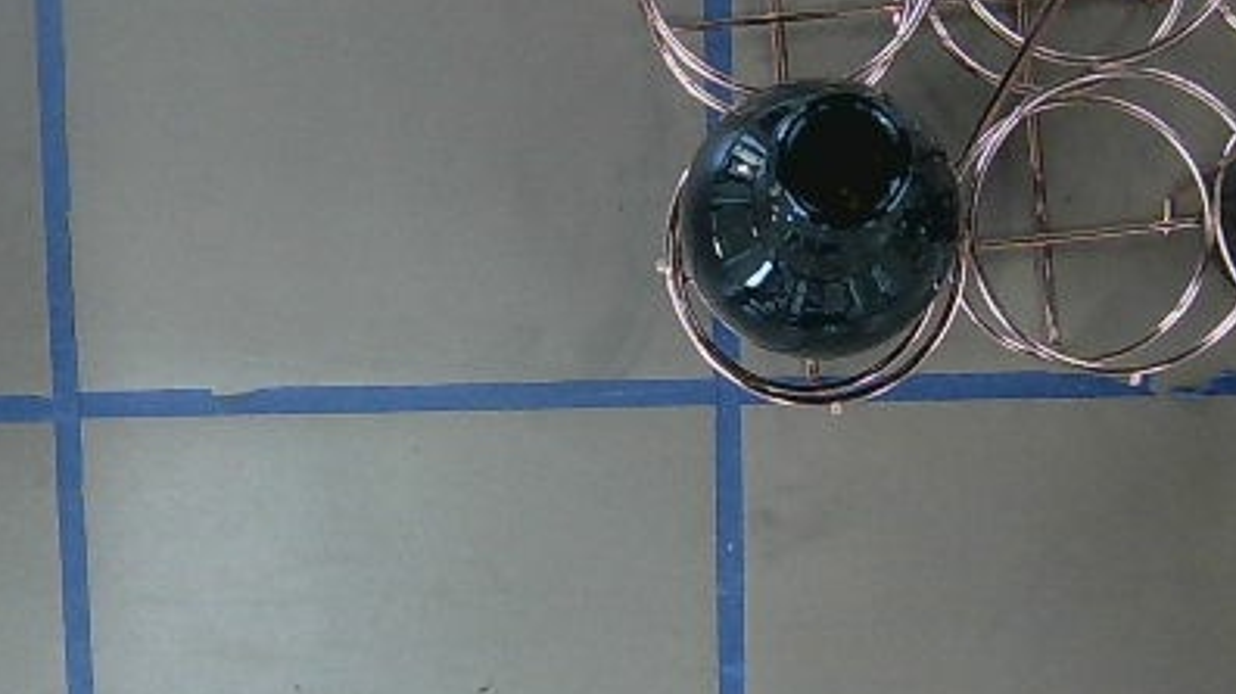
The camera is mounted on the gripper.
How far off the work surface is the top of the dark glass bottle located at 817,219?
25.5 centimeters
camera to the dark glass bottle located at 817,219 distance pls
27.2 centimeters
